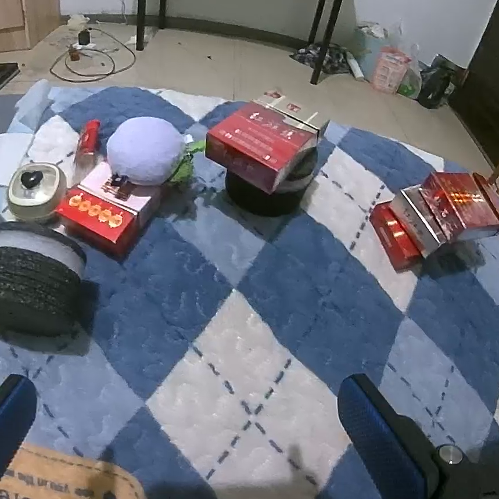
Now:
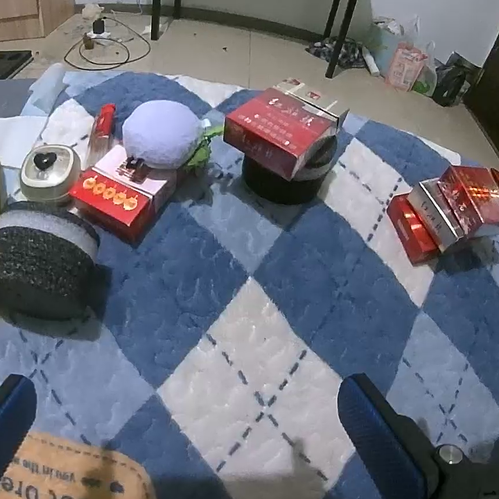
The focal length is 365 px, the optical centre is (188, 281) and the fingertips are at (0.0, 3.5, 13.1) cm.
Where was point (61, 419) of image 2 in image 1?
[53, 432]
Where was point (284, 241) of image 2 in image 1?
[268, 253]
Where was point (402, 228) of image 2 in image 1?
[385, 235]
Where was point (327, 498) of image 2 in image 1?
out of view
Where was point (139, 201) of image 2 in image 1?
[124, 218]
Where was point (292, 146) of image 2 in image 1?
[273, 160]
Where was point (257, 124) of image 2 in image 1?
[237, 138]
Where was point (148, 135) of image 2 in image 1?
[132, 153]
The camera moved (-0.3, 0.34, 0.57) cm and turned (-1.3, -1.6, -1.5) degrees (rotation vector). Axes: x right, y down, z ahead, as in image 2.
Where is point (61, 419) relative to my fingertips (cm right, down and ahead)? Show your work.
In image 1: (53, 432)
Lens distortion: too large to triangulate
Estimated depth ≈ 19.4 cm
Right of the camera ≈ -7.5 cm
Down from the camera ≈ 8.1 cm
Offset = (right, down, depth) - fingertips = (-7.5, 8.1, 19.4) - (0.0, 3.5, 13.1) = (-7.5, 4.6, 6.3) cm
Between the fingers? no
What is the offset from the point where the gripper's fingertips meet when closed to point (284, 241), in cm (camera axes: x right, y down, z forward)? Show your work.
In image 1: (268, 253)
Lens distortion: small
Without the rotation = (268, 253) rotated by (1.3, 1.6, 1.5) degrees = (280, 247)
Shift in y = 247 - 241 = 6 px, too small to triangulate
Estimated depth ≈ 25.6 cm
Right of the camera ≈ 6.9 cm
Down from the camera ≈ -2.8 cm
Offset = (right, down, depth) - fingertips = (6.9, -2.8, 25.6) - (0.0, 3.5, 13.1) = (6.9, -6.3, 12.5) cm
Between the fingers? no
